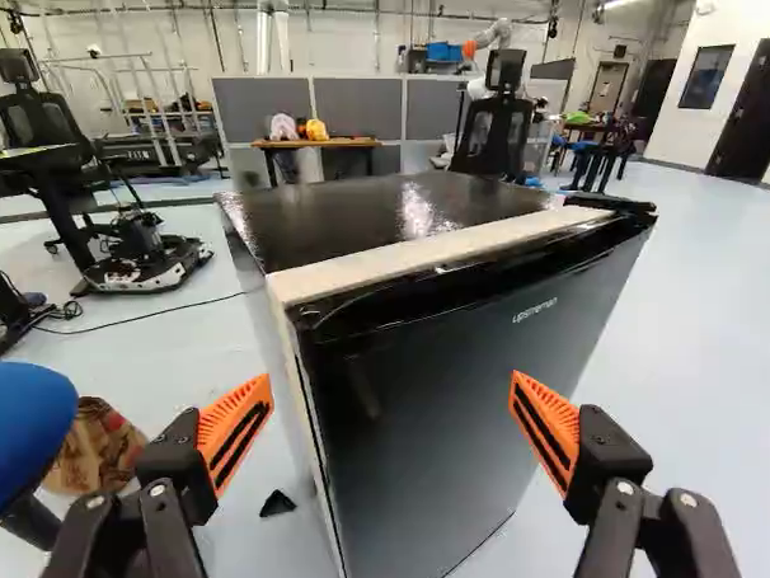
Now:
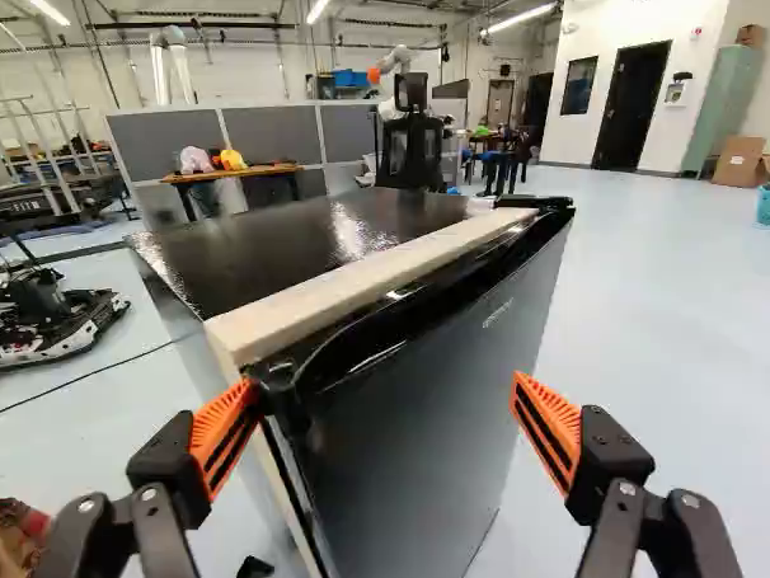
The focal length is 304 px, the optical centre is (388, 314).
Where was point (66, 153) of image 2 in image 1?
[175, 109]
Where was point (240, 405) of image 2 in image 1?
moved
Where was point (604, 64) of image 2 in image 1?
[741, 54]
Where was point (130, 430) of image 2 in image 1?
[198, 362]
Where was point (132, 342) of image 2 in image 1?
[211, 287]
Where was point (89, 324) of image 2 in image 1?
[178, 266]
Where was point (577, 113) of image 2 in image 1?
[699, 108]
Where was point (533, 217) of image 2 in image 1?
[604, 219]
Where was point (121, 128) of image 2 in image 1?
[223, 91]
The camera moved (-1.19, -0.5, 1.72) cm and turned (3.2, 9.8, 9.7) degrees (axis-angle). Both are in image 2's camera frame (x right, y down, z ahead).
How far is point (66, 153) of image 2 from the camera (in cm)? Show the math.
Same point in image 1: (175, 109)
Lens distortion: too large to triangulate
Depth ≈ 437.2 cm
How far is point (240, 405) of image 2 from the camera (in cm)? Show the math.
Same point in image 1: it moved, so can't triangulate
Depth ≈ 14.7 cm
